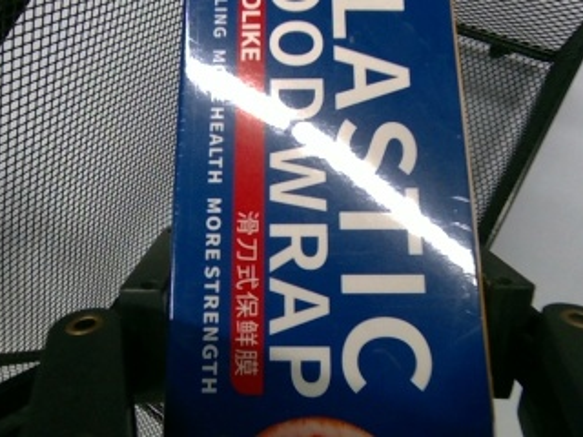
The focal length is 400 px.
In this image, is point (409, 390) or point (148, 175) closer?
point (409, 390)

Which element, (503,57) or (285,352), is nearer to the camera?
(285,352)

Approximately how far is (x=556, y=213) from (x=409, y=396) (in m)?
0.21

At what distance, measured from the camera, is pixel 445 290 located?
0.219 feet

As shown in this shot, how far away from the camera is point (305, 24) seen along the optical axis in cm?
7.6

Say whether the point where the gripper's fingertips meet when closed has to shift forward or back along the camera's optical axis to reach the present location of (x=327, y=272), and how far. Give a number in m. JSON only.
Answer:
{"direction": "back", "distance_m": 0.046}

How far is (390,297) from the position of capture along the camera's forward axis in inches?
2.60

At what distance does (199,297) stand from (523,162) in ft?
0.54

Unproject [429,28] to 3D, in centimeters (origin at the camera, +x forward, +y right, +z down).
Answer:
(7.7, 2.6, -3.7)

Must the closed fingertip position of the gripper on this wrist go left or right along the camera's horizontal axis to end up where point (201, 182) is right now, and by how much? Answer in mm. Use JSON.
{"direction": "left", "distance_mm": 20}

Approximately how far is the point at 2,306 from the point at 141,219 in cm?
11.9

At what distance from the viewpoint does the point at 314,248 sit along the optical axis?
0.07m

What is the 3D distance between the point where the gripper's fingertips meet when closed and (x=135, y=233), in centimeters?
19.4

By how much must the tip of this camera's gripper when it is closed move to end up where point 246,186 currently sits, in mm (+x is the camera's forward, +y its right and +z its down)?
(-43, -12, -12)

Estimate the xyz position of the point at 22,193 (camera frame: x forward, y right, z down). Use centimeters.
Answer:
(29.4, -20.7, -1.9)

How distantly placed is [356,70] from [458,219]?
0.03 metres

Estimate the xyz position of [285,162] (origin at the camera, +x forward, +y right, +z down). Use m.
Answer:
(0.071, -0.001, -0.010)

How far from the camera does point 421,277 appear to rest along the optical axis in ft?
0.22

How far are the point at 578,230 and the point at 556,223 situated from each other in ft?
0.04

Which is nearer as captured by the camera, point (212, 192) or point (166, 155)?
point (212, 192)

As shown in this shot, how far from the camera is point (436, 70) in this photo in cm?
7.5

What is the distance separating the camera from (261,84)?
74mm

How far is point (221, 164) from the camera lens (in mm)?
71

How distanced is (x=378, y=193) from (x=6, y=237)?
31.6 cm

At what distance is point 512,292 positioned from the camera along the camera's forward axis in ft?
0.24
